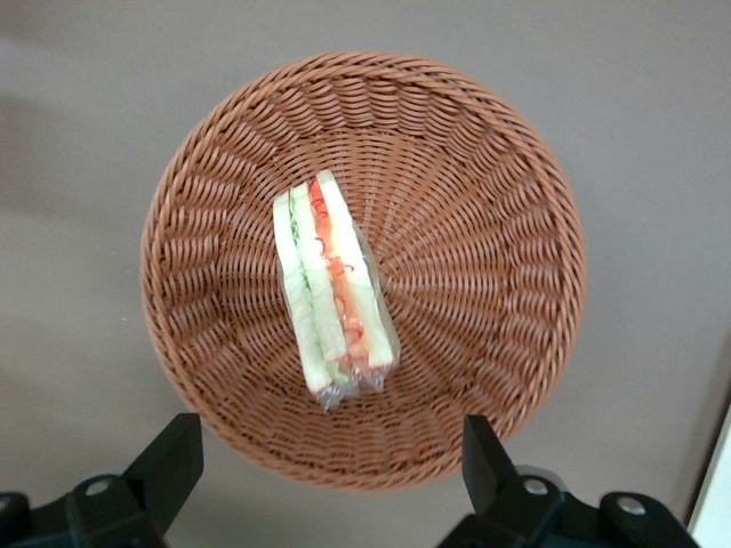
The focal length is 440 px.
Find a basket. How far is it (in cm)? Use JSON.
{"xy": [479, 263], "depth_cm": 32.9}
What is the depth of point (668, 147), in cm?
33.3
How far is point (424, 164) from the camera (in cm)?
32.4
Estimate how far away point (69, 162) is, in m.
0.333
